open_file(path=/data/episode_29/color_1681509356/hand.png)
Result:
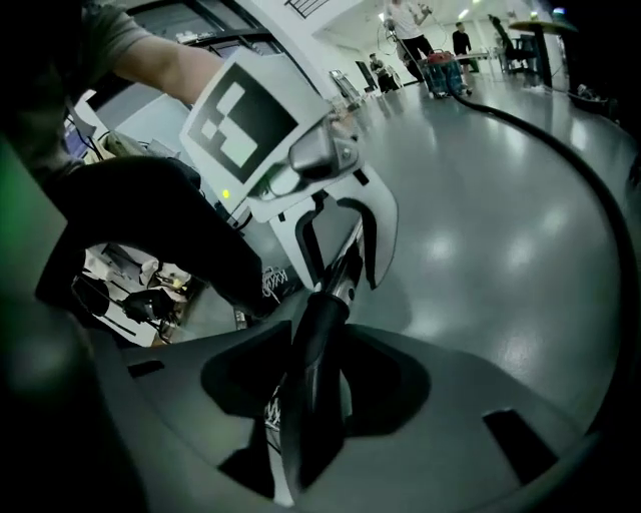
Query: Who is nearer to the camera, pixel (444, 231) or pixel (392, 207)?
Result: Pixel (392, 207) is nearer the lens.
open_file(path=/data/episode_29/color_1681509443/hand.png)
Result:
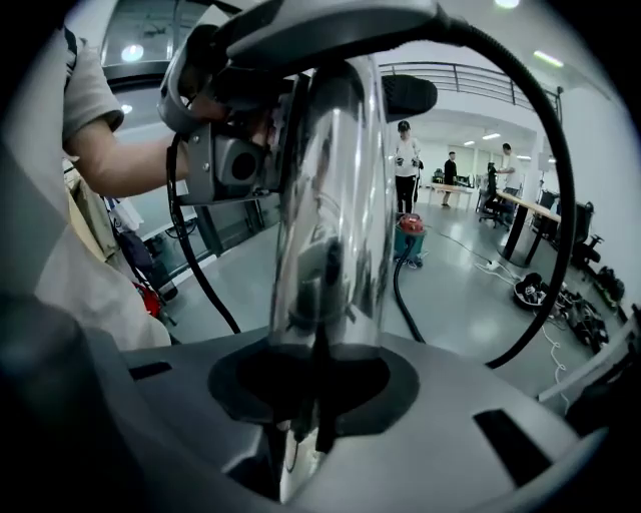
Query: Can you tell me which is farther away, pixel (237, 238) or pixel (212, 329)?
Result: Pixel (237, 238) is more distant.
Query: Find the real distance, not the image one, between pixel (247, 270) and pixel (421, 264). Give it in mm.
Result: Close to 1882 mm.
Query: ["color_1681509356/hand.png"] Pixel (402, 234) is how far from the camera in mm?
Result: Maybe 374 mm.
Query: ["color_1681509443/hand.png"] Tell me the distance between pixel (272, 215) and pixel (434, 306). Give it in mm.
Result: Around 2788 mm, point to point.
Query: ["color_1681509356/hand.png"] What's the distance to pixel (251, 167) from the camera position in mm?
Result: It's about 84 mm away.
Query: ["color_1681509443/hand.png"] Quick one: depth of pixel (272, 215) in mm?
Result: Estimated at 2831 mm.
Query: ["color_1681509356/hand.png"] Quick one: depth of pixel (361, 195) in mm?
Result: 107 mm.
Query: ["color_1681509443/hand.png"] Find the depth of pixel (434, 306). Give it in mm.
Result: Close to 959 mm.
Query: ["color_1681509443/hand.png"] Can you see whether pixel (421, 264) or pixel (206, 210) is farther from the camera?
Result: Probably pixel (206, 210).
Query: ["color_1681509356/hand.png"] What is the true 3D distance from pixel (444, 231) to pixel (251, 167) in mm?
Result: Somewhere around 414 mm.
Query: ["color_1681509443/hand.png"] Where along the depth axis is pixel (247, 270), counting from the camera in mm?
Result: Roughly 1668 mm from the viewpoint.
